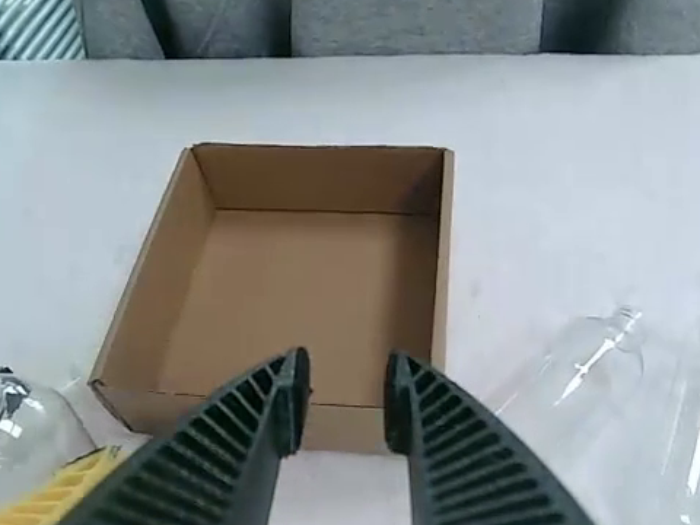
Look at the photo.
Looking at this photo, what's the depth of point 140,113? about 472 millimetres
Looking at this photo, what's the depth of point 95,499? about 87 millimetres
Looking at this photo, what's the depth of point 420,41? about 496 millimetres
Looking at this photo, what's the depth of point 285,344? about 342 millimetres
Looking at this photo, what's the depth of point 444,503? about 89 millimetres
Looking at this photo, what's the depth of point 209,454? about 100 millimetres
